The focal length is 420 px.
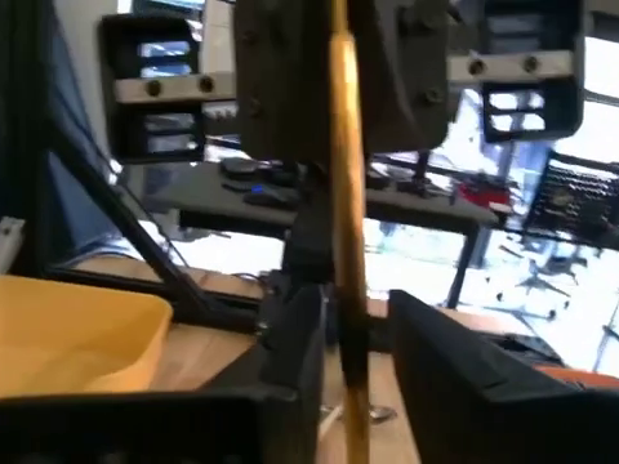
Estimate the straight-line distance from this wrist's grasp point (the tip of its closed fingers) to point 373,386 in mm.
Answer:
426

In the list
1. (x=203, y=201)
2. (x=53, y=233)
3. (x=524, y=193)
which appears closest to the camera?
(x=53, y=233)

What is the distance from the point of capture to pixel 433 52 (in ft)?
0.458

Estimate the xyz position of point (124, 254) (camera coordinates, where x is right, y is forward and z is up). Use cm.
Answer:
(-32.2, 74.1, -4.0)

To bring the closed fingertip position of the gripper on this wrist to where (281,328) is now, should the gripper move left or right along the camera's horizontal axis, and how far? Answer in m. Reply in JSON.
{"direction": "left", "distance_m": 0.020}

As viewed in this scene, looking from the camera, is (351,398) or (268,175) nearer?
(351,398)

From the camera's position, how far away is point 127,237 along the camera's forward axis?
525mm

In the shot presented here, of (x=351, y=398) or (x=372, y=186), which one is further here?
(x=372, y=186)

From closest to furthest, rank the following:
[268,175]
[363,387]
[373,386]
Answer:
[363,387] → [373,386] → [268,175]

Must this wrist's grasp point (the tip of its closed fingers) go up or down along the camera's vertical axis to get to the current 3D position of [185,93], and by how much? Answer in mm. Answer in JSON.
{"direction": "up", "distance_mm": 72}

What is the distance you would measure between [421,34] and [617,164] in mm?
2411

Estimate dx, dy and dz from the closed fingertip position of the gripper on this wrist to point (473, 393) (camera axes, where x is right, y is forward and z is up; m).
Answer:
(0.008, -0.050, -0.004)

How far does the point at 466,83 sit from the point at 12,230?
55.5 cm

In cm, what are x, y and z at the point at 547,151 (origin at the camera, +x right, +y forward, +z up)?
(117.6, 200.6, 39.8)

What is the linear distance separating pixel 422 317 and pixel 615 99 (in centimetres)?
424.0

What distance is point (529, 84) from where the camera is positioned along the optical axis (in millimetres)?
162

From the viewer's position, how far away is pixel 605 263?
124.69 inches

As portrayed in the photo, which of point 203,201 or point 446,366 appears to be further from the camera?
point 203,201

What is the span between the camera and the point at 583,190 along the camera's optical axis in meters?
2.049

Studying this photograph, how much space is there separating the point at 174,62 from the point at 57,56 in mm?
396

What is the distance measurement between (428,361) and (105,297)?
1.442ft

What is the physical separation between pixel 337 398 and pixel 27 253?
420mm

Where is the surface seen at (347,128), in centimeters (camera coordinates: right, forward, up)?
(0.8, 9.0, 2.2)

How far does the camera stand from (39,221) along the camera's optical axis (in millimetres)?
522

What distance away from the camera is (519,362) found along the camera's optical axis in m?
0.065

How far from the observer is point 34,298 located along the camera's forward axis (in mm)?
439

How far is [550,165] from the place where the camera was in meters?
2.016
